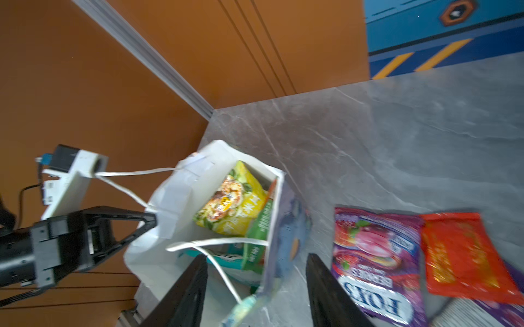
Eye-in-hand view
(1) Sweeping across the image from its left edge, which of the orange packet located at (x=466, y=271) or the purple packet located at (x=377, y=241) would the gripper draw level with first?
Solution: the purple packet
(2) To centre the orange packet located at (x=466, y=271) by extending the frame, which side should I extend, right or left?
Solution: right
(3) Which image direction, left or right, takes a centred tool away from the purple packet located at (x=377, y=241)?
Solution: left
